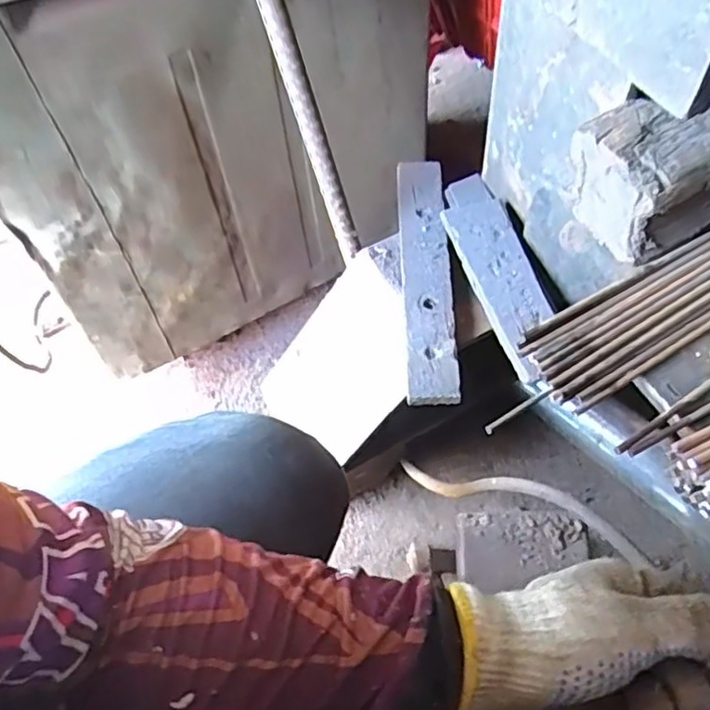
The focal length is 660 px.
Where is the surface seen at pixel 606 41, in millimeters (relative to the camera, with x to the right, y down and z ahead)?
(138, -171, 360)

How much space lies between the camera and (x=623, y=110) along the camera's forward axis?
462 millimetres

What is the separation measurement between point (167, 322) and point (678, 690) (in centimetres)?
67.7

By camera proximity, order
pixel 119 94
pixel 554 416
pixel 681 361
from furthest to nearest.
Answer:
pixel 554 416
pixel 119 94
pixel 681 361

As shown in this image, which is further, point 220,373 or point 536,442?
point 220,373

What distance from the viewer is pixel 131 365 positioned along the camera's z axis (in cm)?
84.5

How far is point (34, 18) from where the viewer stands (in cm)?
52.8

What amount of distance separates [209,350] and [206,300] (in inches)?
5.03

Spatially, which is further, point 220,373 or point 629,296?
point 220,373

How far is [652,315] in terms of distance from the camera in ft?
1.399

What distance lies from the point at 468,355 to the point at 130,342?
16.07 inches

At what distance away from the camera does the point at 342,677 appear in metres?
0.308

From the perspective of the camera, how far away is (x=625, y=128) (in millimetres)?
448

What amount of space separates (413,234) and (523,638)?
0.458 meters

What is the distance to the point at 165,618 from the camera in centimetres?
30.5

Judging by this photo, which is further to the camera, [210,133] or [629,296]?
[210,133]

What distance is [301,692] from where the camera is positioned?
1.018 ft

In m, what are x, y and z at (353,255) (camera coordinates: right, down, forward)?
(-0.001, -0.103, 0.700)

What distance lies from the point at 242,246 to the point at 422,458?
33.7cm

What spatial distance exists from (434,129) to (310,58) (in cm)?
51.3

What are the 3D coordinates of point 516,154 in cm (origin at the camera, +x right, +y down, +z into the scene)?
(15.6, -19.2, 63.2)

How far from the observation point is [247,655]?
307mm

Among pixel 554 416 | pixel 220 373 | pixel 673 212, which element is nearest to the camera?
pixel 673 212
